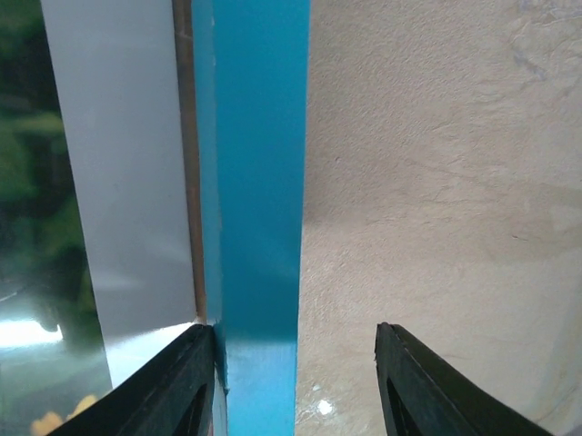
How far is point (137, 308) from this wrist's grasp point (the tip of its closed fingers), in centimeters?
4.6

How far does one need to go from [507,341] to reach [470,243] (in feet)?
0.282

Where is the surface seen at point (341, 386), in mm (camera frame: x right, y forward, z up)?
(21, 154, -73)

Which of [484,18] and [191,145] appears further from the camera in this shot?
[484,18]

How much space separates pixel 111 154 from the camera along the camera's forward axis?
0.276 feet

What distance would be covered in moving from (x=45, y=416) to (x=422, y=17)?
16.5cm

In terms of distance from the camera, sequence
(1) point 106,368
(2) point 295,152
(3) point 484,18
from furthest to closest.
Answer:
(3) point 484,18
(1) point 106,368
(2) point 295,152

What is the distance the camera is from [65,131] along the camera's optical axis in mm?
79

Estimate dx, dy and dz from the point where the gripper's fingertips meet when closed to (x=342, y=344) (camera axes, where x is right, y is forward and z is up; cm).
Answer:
(1.9, 5.1, -1.8)

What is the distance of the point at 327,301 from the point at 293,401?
46mm

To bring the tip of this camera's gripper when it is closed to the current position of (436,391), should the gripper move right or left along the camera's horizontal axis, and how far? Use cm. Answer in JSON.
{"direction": "right", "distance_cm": 2.4}

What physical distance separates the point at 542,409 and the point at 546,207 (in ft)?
0.575

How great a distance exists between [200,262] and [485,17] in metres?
0.131

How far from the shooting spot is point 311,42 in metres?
0.103

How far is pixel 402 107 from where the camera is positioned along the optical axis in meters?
0.124

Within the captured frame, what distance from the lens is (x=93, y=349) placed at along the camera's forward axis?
97 millimetres

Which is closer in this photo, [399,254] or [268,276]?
[268,276]

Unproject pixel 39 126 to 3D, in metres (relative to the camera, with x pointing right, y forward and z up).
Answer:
(-0.055, 0.076, 0.020)

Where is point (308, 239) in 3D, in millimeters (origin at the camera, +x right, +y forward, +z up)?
(6, 124, -7)

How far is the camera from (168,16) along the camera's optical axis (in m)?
0.082

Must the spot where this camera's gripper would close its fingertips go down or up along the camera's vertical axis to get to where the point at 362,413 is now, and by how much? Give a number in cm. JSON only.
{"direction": "down", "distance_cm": 5.8}

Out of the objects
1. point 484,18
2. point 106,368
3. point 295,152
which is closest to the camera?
point 295,152

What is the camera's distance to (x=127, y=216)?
0.296 ft

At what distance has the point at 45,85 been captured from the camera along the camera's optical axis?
74mm

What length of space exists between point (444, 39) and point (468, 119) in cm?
3.3

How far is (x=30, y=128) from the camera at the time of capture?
0.248 ft

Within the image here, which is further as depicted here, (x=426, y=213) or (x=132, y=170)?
(x=426, y=213)
